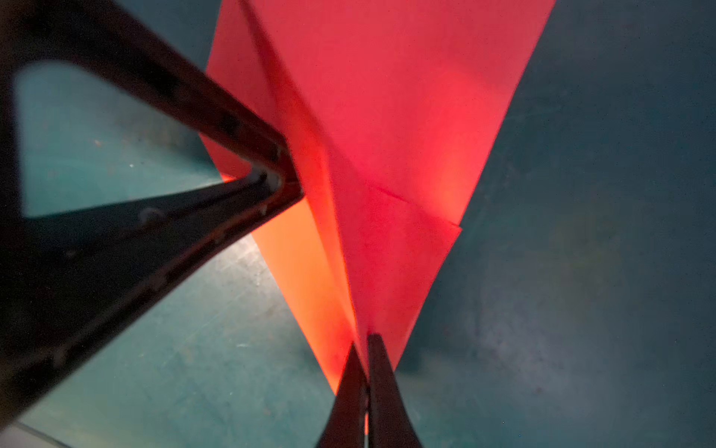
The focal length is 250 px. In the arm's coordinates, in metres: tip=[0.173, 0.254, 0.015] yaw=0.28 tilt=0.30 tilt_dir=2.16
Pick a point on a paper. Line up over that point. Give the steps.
Paper: pixel (407, 116)
Going straight down, the gripper lands at: (358, 340)
Error right in the picture ≈ 0.017 m
Error up in the picture ≈ 0.080 m
Picture right, in the arm's axes = (cos(yaw), sin(yaw)) = (cos(0.28), sin(0.28)) = (0.961, 0.276)
Picture up, in the arm's axes = (-sin(yaw), cos(yaw)) = (-0.276, 0.961)
Move = error right × picture right + error up × picture up = 0.017 × (0.961, 0.276) + 0.080 × (-0.276, 0.961) = (-0.006, 0.082) m
New position = tip + move = (0.173, 0.254) + (-0.006, 0.082) = (0.167, 0.336) m
Distance to move = √((-0.006)² + 0.082²) = 0.082 m
Lined up to begin with (within 0.02 m)? 0.082 ≥ 0.02, so no
